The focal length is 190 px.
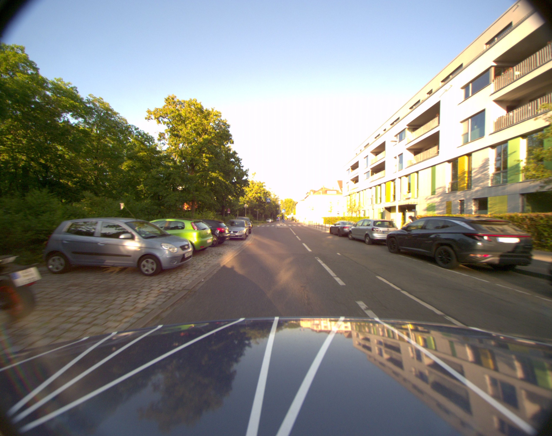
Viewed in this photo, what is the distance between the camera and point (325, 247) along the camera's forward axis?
32.4 feet

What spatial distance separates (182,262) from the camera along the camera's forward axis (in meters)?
5.54

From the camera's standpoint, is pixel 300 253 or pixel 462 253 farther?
pixel 300 253

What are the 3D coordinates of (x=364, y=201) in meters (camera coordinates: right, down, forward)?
(15.97, -3.49, 35.51)

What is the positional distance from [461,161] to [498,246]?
16104 mm

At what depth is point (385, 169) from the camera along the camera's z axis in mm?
28382

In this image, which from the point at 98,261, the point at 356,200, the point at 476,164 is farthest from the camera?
the point at 356,200

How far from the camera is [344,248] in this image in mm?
9674

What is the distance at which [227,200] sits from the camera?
2996cm

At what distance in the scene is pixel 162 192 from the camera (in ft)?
42.6

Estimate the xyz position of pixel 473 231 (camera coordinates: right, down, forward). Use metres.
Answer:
(5.41, 0.30, 5.34)

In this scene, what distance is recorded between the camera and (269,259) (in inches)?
313

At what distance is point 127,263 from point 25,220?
3.92 metres

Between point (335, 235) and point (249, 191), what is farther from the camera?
point (249, 191)

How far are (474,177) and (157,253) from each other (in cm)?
2183

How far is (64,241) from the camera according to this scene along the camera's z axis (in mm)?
4987

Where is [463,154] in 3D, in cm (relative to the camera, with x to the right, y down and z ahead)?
(1563, -550, 1621)

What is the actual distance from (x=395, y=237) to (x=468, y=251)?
10.8 ft

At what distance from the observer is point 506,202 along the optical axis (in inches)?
520

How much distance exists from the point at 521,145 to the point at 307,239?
14939mm

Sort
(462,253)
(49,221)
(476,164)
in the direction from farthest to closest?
(476,164)
(49,221)
(462,253)

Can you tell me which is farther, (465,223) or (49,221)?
(49,221)

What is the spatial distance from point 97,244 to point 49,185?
21.3m
